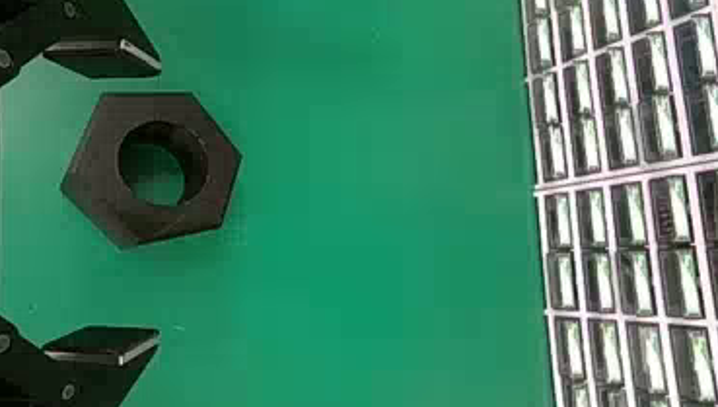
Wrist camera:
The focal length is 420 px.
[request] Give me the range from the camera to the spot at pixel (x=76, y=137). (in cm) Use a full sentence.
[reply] The camera sees the spot at pixel (x=76, y=137) at a depth of 26 centimetres.
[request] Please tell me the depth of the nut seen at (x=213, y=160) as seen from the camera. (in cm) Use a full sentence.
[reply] The estimated depth of the nut seen at (x=213, y=160) from the camera is 26 centimetres.
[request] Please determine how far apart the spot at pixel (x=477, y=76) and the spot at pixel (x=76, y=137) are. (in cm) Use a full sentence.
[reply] The direct distance between the spot at pixel (x=477, y=76) and the spot at pixel (x=76, y=137) works out to 45 centimetres.
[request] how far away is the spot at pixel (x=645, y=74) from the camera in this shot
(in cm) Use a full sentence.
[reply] Along the camera's viewing axis, the spot at pixel (x=645, y=74) is 49 centimetres out.
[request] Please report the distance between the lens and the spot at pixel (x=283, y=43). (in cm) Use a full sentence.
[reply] The range from the camera to the spot at pixel (x=283, y=43) is 36 centimetres.
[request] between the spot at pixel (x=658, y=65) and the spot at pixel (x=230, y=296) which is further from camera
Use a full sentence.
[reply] Measured from the camera, the farther of the spot at pixel (x=658, y=65) and the spot at pixel (x=230, y=296) is the spot at pixel (x=658, y=65).
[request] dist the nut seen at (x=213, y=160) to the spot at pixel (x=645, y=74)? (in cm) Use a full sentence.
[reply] Taking depth into account, the nut seen at (x=213, y=160) and the spot at pixel (x=645, y=74) are 50 centimetres apart.
